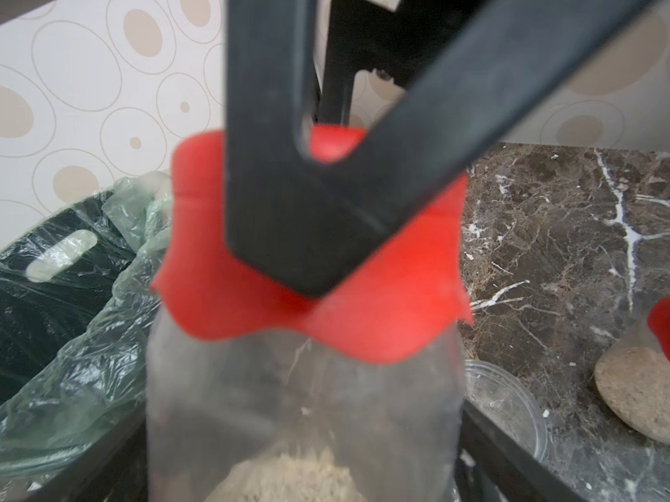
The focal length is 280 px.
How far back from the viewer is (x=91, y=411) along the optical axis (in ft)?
0.398

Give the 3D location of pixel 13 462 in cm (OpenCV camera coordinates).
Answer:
(-15.7, 9.7, 12.0)

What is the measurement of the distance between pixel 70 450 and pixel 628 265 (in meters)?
0.520

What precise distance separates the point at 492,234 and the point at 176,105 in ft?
1.854

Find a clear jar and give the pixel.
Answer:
(297,412)

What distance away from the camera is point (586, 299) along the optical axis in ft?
1.112

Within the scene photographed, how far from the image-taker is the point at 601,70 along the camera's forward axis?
0.468m

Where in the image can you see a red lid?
[386, 313]

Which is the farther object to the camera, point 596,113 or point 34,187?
point 596,113

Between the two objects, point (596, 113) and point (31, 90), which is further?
point (596, 113)

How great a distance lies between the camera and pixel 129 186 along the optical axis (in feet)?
0.640

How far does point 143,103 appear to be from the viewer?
44.6 centimetres

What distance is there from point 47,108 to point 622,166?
813 millimetres

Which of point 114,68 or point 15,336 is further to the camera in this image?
point 114,68

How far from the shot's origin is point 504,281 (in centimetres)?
37.1

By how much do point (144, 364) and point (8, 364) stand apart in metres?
0.204

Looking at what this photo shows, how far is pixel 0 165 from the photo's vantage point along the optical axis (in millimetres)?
329

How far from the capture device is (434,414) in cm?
7.4

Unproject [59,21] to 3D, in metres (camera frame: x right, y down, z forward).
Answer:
(-0.375, -0.292, 0.342)
